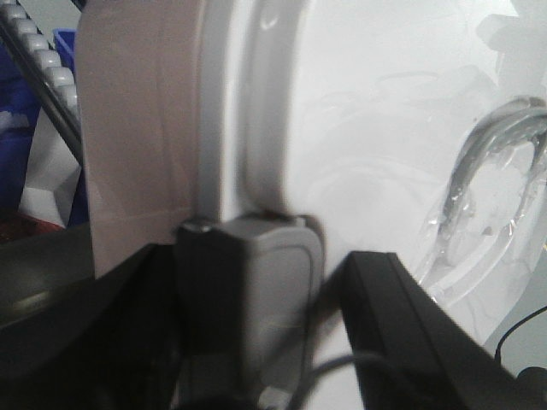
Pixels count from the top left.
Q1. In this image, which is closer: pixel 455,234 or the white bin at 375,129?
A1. the white bin at 375,129

